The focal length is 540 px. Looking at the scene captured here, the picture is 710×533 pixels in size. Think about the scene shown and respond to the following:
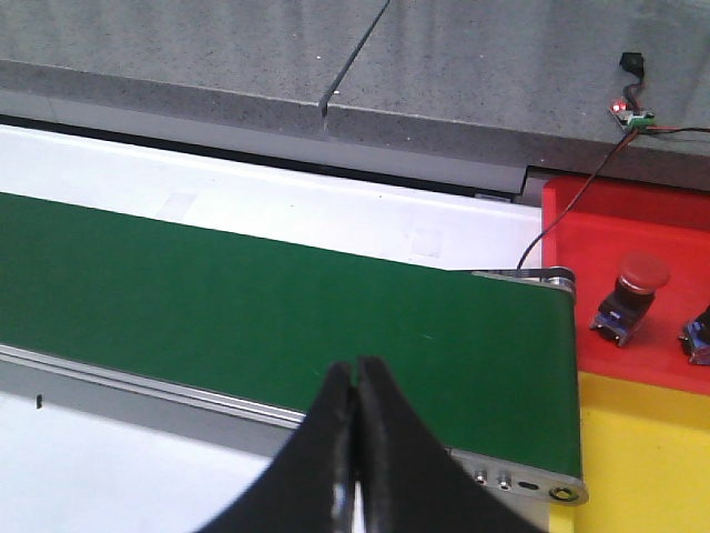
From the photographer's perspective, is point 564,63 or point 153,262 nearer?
point 153,262

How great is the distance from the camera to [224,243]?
454 millimetres

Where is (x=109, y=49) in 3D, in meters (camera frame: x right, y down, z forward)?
(-0.292, -0.246, 0.665)

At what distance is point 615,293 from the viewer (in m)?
0.447

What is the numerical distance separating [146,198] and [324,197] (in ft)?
0.647

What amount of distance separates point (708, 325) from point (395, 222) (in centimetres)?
29.2

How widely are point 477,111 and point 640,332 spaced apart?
263 mm

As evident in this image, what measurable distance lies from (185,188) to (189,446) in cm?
31.8

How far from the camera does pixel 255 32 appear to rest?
2.321ft

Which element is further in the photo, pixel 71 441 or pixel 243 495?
pixel 71 441

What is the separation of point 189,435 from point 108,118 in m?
0.439

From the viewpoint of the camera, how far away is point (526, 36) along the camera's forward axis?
0.712 metres

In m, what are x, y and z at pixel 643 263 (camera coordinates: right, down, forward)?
(0.229, 0.008, 0.431)

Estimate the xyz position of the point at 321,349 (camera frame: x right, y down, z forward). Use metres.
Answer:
(-0.021, 0.066, 0.379)

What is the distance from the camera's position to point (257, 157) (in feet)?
2.172

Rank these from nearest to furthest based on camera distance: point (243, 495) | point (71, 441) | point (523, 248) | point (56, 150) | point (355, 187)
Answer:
1. point (243, 495)
2. point (71, 441)
3. point (523, 248)
4. point (355, 187)
5. point (56, 150)

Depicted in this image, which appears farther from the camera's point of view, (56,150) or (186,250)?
(56,150)

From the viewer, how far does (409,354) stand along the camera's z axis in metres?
0.377

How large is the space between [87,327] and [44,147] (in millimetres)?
391

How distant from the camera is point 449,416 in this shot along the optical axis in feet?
1.126

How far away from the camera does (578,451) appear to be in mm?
327

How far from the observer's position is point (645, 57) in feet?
2.185

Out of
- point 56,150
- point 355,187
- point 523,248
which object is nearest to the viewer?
point 523,248
